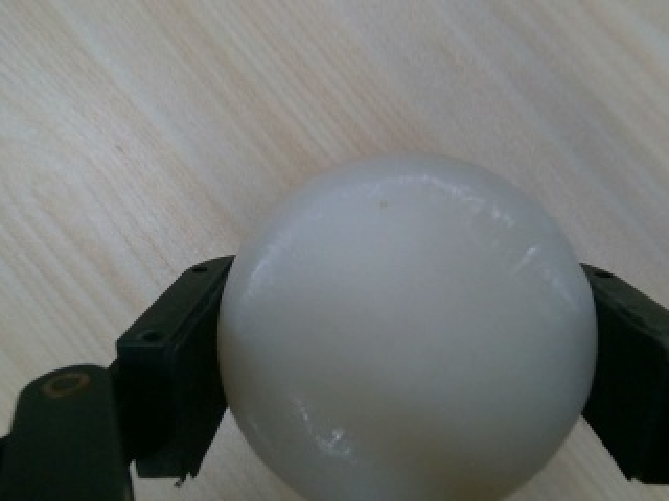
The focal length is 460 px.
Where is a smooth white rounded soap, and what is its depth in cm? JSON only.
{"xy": [408, 312], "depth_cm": 7.1}
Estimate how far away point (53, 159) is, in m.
0.12
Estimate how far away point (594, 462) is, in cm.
13.1
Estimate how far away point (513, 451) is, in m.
0.07
